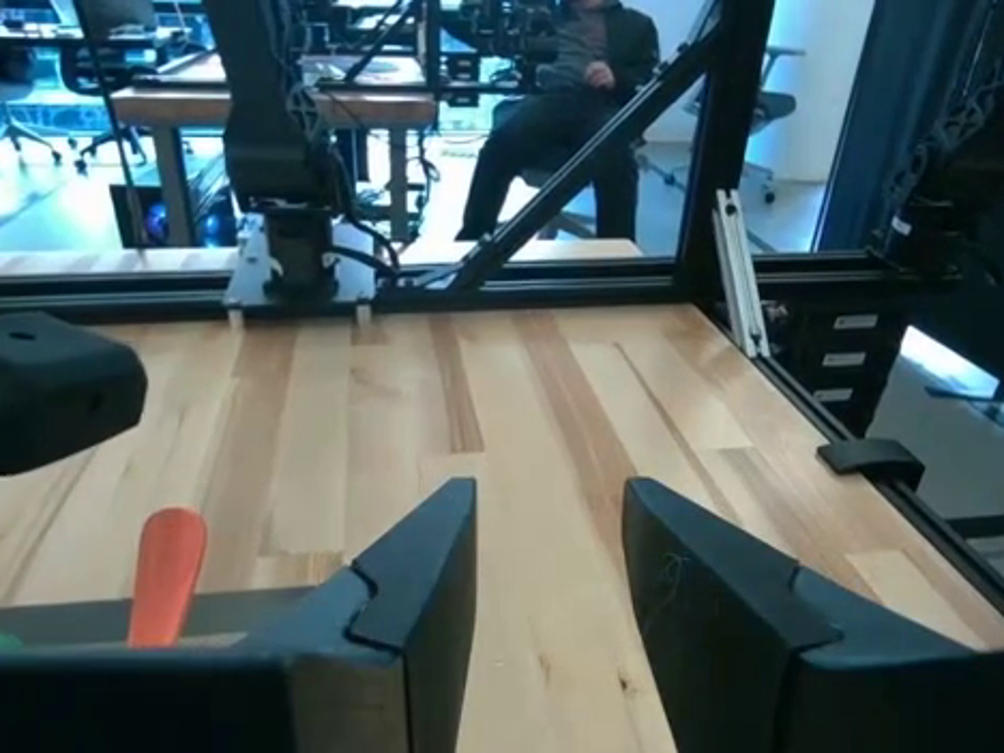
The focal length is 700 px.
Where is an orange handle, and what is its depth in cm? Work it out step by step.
Pixel: (174, 528)
Opposite edges: (135, 574), (194, 583)
Apparent span = sqrt((194 - 135)^2 + (583 - 574)^2) = 60 px
Actual span: about 1.7 cm
Distance = focal length * actual span / apparent span = 700 * 1.7 / 60 = 19.8 cm
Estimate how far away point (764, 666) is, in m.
0.06
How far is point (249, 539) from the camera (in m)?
0.37
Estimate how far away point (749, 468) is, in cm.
43.4
